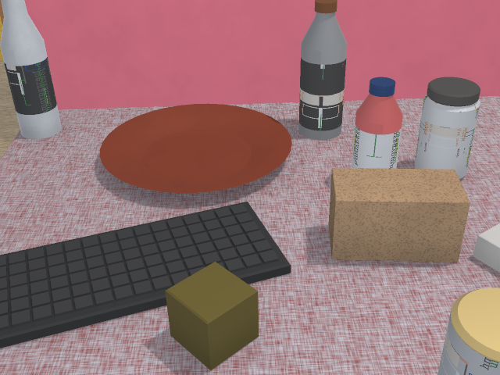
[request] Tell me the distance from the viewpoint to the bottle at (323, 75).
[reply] The bottle at (323, 75) sits 834 millimetres from the camera.
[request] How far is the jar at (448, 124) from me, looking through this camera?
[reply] The distance between the lens and the jar at (448, 124) is 731 millimetres.
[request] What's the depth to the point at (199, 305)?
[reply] The estimated depth of the point at (199, 305) from the camera is 508 millimetres.
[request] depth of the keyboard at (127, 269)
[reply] The range from the camera to the keyboard at (127, 269) is 619 millimetres.
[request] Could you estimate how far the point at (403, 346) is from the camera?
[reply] The camera sees the point at (403, 346) at a depth of 542 millimetres.
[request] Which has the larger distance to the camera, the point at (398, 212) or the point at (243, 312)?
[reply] Depth comparison of the point at (398, 212) and the point at (243, 312): the farther is the point at (398, 212).
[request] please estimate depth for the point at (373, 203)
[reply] The depth of the point at (373, 203) is 607 millimetres.
